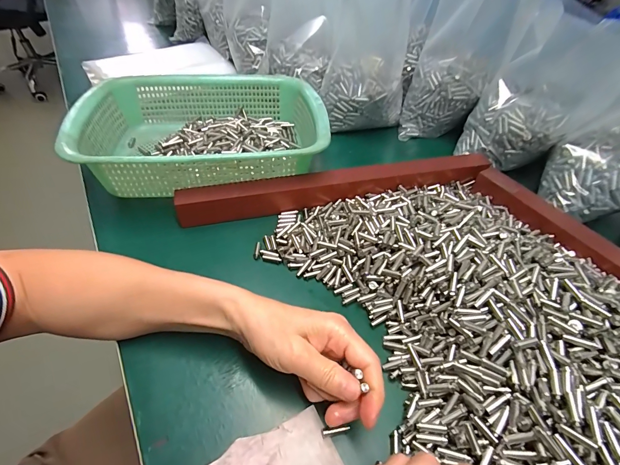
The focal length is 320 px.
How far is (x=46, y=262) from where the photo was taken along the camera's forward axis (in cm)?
27.1

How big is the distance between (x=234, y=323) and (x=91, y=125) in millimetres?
326

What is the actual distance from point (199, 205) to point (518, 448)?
0.343 m

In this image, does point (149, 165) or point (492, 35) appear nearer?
point (149, 165)

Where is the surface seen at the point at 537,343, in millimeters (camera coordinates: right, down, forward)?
(170, 82, 242)

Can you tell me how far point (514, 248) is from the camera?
30.8cm

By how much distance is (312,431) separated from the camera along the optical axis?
24.5cm

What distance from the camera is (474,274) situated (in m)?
0.284

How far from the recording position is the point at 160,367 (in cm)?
27.0

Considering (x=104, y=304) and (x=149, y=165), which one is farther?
(x=149, y=165)

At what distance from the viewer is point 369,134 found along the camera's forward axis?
0.549 meters

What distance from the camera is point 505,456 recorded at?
21.1 cm

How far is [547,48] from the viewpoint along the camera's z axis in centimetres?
40.2

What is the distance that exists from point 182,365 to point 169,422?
0.139 feet

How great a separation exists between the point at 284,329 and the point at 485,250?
0.669ft

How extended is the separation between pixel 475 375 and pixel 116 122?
518 millimetres

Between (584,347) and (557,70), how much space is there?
34.8cm

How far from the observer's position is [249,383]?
0.269 meters

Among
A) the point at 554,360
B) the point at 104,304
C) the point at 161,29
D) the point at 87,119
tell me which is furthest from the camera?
the point at 161,29

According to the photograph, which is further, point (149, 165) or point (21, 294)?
point (149, 165)

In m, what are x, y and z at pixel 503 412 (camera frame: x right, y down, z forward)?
(0.134, 0.124, 0.224)

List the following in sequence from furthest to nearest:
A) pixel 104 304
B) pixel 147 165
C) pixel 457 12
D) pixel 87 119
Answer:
pixel 457 12, pixel 87 119, pixel 147 165, pixel 104 304

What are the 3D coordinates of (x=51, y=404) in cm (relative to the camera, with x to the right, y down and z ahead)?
(-33.1, 22.0, 41.4)
